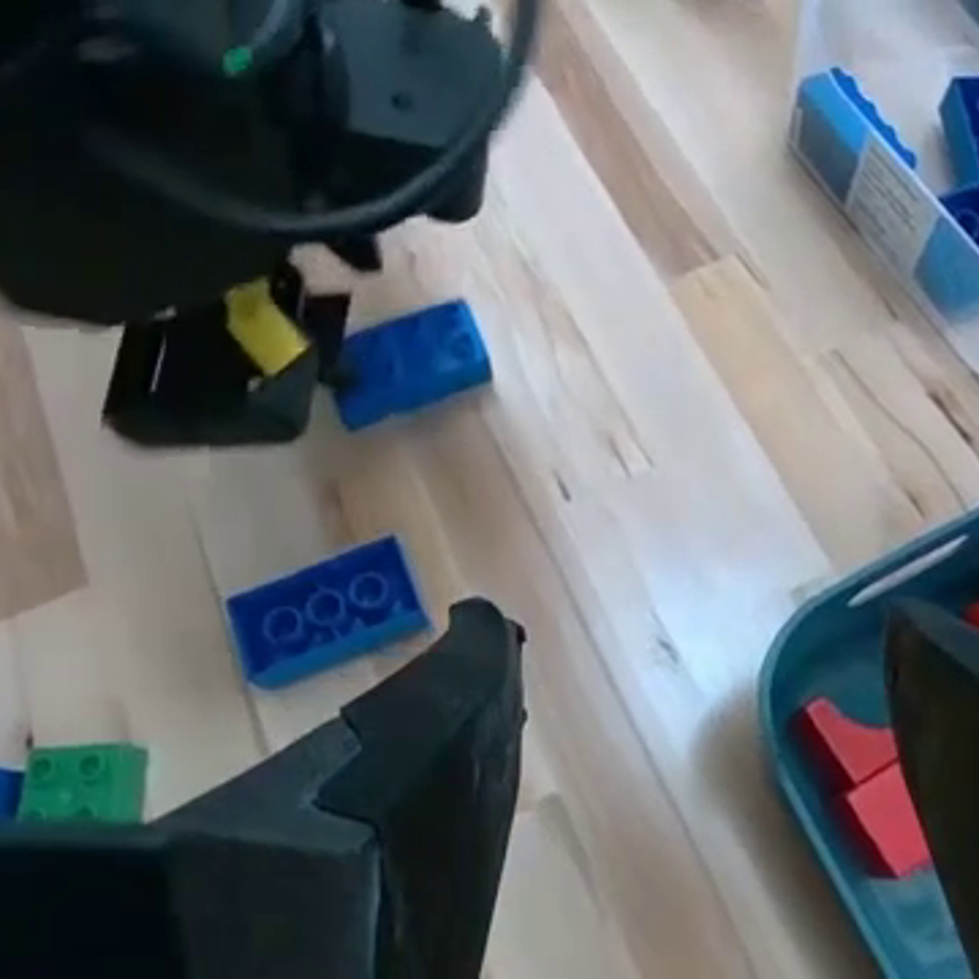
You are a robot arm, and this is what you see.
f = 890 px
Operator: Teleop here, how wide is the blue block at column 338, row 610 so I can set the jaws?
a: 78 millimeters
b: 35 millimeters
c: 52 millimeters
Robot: b
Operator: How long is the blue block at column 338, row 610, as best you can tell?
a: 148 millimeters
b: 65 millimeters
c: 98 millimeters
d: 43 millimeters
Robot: b
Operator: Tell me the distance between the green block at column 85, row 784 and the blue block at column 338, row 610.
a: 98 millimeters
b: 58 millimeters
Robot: a
